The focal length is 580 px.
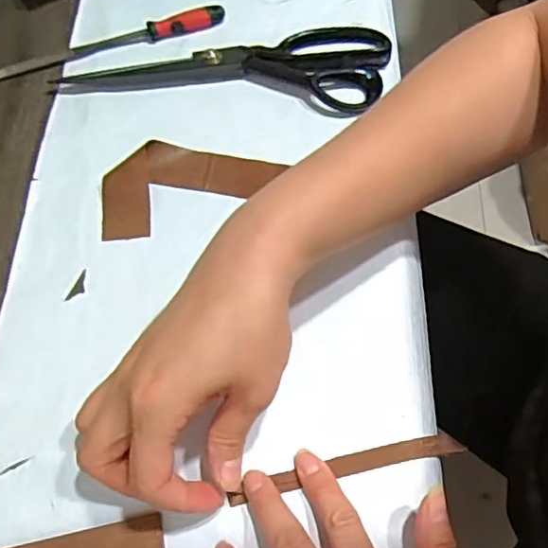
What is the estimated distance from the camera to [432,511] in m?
0.276

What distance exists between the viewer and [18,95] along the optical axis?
469mm

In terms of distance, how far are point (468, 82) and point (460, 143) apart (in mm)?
34

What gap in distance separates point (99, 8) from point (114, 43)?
7.1cm

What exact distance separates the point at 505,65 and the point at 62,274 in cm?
29.6

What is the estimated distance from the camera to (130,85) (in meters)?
0.466

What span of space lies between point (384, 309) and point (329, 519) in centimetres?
13.6

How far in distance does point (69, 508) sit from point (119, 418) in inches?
2.67

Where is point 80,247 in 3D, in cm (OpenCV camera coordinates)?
(-12.0, -1.5, 40.5)

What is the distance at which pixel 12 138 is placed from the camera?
45.5cm

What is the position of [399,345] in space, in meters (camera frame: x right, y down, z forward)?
(0.080, 0.045, 0.355)

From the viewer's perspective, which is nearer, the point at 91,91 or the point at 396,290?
the point at 396,290

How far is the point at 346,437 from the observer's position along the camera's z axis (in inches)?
12.70

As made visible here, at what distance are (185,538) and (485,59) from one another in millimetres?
311

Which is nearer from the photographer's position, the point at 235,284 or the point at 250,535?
the point at 235,284

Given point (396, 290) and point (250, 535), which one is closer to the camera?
point (250, 535)

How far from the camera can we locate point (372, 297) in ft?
1.211

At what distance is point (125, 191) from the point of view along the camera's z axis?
0.419 metres

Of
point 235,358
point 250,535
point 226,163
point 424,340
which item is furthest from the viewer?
point 226,163

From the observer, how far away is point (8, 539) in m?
0.319

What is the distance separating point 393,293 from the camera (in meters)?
0.371

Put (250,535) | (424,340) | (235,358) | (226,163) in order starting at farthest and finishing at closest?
1. (226,163)
2. (424,340)
3. (250,535)
4. (235,358)

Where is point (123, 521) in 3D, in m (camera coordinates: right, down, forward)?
(-0.076, 0.130, 0.310)
